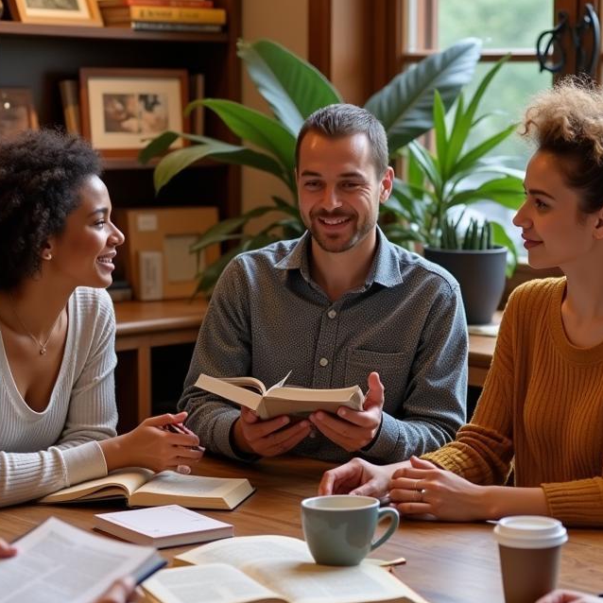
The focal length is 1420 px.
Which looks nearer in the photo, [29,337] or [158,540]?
[158,540]

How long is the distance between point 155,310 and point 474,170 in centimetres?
103

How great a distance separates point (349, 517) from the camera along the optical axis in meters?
1.76

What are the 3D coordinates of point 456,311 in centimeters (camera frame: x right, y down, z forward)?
(28, 2, 261)

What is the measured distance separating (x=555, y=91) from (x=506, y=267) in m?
1.38

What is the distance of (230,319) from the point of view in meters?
2.69

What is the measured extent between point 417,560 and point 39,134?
1174mm

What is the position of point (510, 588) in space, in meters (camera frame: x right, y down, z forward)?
(0.24, 0.34, 1.65)

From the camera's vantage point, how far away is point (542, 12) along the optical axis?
12.7 ft

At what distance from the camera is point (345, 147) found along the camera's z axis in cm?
271

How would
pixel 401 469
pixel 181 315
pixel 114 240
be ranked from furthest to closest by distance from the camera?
pixel 181 315 > pixel 114 240 > pixel 401 469

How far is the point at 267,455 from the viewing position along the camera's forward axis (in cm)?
237

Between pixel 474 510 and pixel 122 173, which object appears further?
pixel 122 173

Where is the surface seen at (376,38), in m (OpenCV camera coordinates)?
(0.23, -0.79, 4.29)

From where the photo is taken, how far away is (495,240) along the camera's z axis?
12.1ft

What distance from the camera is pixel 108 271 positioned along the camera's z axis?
253 cm

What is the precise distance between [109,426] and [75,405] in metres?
0.07

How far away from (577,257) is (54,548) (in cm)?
98

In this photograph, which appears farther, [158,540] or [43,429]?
[43,429]

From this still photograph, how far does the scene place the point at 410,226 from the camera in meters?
4.05

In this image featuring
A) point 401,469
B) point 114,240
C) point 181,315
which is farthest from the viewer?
point 181,315

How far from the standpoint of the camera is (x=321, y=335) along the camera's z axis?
265 centimetres

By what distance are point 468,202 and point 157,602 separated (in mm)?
2177
